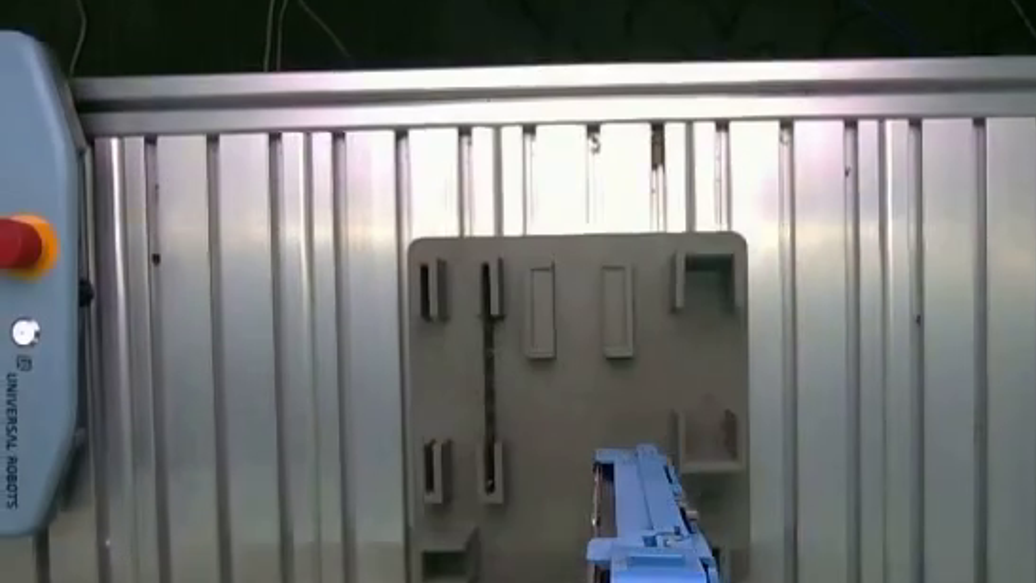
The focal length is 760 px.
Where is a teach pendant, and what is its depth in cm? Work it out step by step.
Pixel: (29, 385)
Endpoints: (42, 46), (42, 525)
Size in pixels = 525 - 46 = 479 px
True size ≈ 28.3 cm
Depth = focal length * true size / size in pixels = 760 * 28.3 / 479 = 44.9 cm
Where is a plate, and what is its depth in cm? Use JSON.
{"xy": [578, 404], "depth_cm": 46.2}
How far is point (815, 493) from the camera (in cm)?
47.1
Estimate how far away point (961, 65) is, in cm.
46.0
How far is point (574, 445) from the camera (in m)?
0.464
